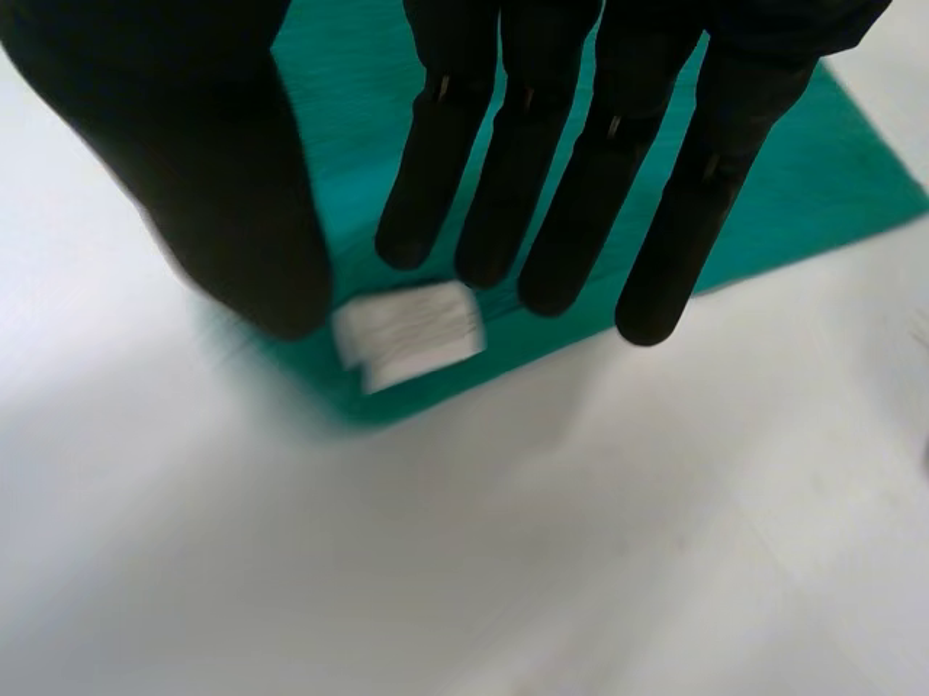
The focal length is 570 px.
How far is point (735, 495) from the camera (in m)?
0.212
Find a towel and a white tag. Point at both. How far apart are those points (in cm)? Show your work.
Towel: at (813, 174), depth ≈ 29.9 cm
White tag: at (410, 329), depth ≈ 18.8 cm
Offset in the image plane ≈ 22.0 cm
Depth offset = 29.9 − 18.8 = 11.1 cm
Distance = √(offset in the image plane² + depth offset²) = √(22.0² + 11.1²) = 24.6 cm
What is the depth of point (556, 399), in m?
0.204
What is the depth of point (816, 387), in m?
0.245
